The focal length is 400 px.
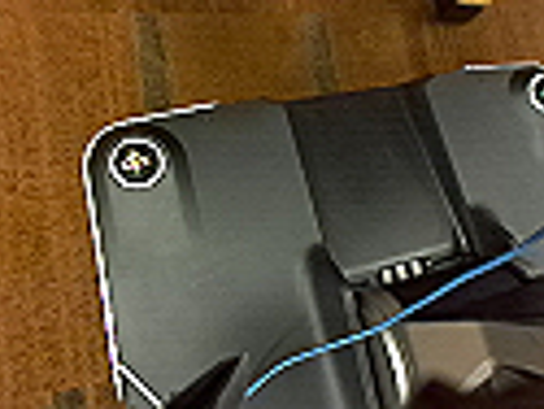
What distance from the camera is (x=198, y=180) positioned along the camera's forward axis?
0.426 meters

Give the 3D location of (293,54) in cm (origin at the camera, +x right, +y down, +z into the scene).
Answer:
(4.4, -29.8, 78.2)

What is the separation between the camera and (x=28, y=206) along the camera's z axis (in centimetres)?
66.8

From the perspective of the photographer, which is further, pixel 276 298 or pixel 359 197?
pixel 359 197

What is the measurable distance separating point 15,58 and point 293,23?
1.623 ft

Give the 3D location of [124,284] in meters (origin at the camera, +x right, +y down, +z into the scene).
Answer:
(-0.144, 0.079, 0.400)

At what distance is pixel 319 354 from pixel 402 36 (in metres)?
0.717

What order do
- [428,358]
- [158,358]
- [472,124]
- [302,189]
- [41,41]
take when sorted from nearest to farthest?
[428,358]
[158,358]
[302,189]
[472,124]
[41,41]

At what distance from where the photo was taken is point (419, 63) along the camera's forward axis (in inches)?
32.72

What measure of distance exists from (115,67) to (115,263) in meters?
0.454

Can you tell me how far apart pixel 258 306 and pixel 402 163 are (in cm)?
25.2

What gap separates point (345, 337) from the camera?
38.6cm

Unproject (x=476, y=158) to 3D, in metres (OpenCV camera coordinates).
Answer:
(0.260, -0.058, 0.482)

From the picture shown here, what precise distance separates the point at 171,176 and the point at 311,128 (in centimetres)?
17.8

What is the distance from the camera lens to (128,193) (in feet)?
1.348

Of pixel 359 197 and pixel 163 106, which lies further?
pixel 163 106

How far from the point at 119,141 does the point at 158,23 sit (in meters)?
0.428

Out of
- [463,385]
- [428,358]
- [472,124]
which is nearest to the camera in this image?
[463,385]

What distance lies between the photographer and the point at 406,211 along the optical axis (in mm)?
472

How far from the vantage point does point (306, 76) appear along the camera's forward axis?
2.562 ft

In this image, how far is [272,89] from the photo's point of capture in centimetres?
76.4

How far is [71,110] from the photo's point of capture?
2.290 feet

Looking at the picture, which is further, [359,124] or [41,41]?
[41,41]
